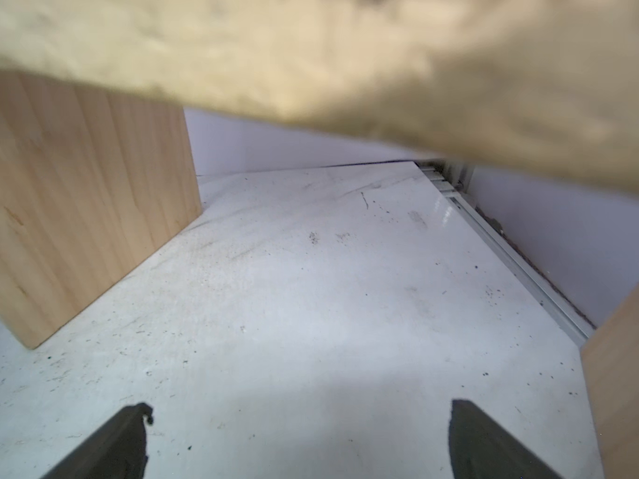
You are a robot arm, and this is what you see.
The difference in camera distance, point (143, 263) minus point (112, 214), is 5 centimeters.
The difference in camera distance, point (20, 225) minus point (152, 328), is -6 centimeters.
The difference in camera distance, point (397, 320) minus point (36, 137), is 8 centimeters.
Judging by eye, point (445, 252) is 35 centimeters from the camera.
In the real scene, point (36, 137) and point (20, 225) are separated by 6 centimeters, point to point.
